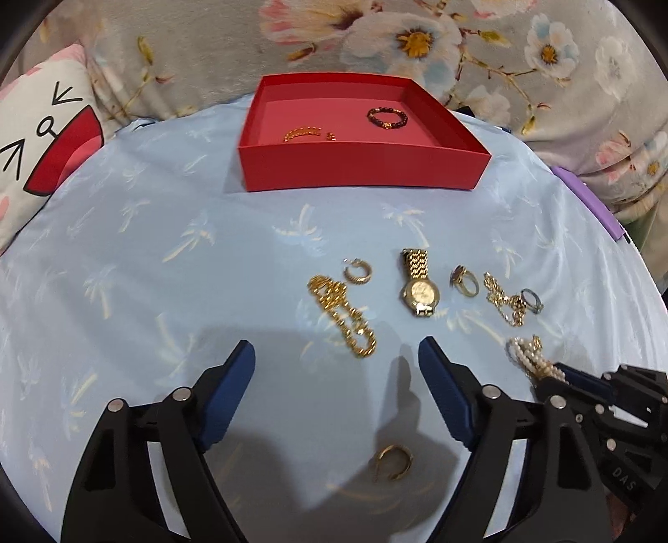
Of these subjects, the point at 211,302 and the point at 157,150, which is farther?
the point at 157,150

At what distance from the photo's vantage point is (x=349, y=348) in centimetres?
13.3

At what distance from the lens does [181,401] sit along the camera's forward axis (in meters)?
0.07

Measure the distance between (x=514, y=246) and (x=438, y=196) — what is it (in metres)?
0.09

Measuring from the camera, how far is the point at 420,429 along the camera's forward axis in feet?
0.35

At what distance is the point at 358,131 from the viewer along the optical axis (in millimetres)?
294

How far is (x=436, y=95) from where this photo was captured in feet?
1.31

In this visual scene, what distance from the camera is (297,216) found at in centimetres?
19.9

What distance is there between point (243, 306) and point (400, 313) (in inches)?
3.67

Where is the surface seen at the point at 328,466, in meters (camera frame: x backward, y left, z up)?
(-0.092, 0.003, -0.089)

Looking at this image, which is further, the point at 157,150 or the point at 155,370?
the point at 157,150

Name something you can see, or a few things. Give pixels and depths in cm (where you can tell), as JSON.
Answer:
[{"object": "floral blanket", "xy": [417, 37]}, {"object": "cat-face cushion", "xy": [37, 141]}, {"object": "gold chain bracelet", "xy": [342, 319]}, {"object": "red box", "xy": [363, 165], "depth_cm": 21.2}, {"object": "dark bead bracelet", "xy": [387, 117]}, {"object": "gold watch", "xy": [418, 284], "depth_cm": 15.6}]

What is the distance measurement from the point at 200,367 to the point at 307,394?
0.190ft

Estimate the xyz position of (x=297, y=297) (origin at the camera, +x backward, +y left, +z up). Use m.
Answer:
(-0.151, 0.022, -0.016)

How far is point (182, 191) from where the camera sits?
21.2 centimetres

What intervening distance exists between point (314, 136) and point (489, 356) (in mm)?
287

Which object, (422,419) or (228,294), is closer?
(422,419)

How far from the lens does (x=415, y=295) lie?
151 millimetres
